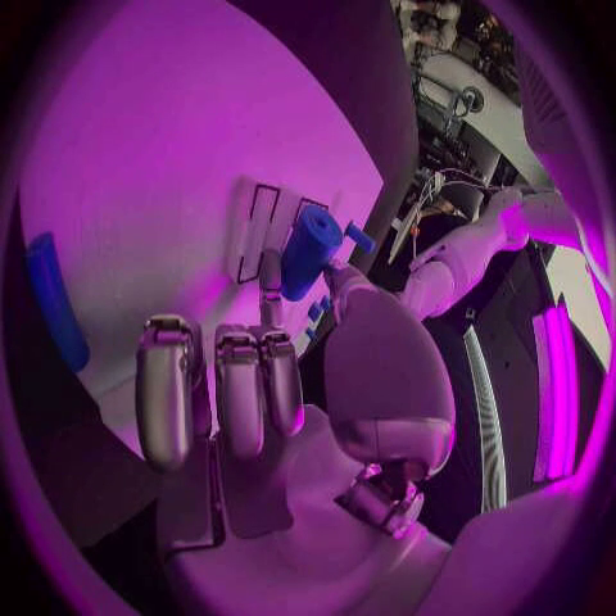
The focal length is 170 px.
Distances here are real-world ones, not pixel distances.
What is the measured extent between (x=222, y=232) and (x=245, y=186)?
2.6 cm

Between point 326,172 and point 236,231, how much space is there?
0.311ft

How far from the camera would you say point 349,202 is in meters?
0.203

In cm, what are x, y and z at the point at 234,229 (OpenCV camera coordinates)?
(-4.4, -3.9, 10.0)

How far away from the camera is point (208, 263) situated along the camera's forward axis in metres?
0.099

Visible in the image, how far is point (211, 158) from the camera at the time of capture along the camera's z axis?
66mm

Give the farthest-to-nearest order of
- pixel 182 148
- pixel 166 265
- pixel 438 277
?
pixel 438 277, pixel 166 265, pixel 182 148

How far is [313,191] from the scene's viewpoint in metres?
0.141

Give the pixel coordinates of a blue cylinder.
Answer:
(311, 250)

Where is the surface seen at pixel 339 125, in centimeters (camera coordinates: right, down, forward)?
(3.0, -12.3, 11.4)

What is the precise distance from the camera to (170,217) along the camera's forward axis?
65mm

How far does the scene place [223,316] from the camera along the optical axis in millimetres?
136

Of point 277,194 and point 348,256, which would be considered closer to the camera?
point 277,194

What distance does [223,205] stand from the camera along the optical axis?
87 mm

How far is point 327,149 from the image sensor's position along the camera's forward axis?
0.122 metres

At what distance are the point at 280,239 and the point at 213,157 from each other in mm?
64

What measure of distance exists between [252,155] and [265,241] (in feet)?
0.149

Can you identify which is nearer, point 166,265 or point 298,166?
point 166,265
